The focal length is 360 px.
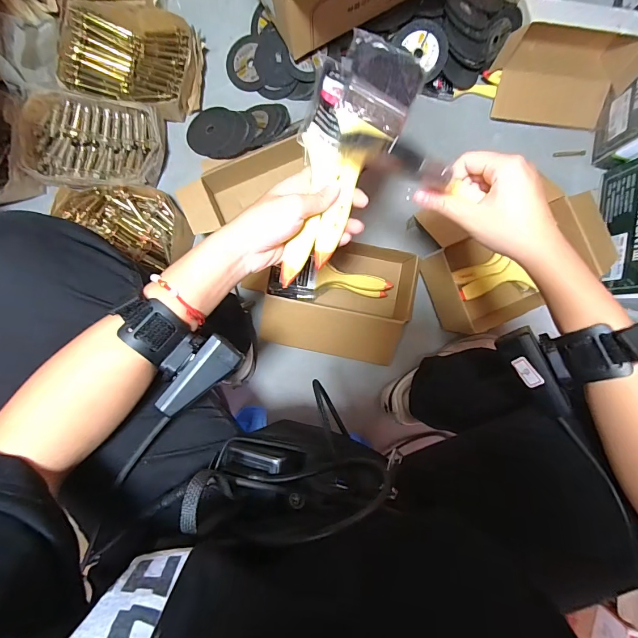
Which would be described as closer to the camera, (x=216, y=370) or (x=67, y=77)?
(x=216, y=370)

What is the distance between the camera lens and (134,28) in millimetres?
582

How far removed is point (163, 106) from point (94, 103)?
11.7 centimetres

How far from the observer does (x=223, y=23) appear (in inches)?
24.57

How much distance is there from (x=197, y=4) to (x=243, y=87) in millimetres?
182

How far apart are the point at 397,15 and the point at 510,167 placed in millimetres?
550

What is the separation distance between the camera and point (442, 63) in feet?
1.967

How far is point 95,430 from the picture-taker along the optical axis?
0.237 meters

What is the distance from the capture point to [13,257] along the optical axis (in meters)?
0.235

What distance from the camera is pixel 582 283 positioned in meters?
0.257

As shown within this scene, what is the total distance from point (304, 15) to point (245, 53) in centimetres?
17.4

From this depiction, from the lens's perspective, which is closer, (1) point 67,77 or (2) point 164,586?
(2) point 164,586

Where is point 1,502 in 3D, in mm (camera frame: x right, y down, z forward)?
(-162, 93, 182)

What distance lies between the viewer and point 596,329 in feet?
0.841

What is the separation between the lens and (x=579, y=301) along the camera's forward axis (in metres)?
0.258

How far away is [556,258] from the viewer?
26.4 centimetres

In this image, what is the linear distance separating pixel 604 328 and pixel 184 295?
0.290 m

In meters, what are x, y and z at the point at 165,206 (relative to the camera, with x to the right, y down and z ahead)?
(-0.263, -0.193, 0.585)

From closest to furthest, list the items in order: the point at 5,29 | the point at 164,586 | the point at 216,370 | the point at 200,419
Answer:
the point at 164,586, the point at 216,370, the point at 200,419, the point at 5,29

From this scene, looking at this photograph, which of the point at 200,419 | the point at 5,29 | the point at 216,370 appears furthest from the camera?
the point at 5,29

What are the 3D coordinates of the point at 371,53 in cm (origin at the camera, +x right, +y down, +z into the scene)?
(4.2, -21.8, 28.0)

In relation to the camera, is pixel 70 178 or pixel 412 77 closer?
pixel 412 77

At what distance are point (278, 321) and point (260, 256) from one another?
0.304 m
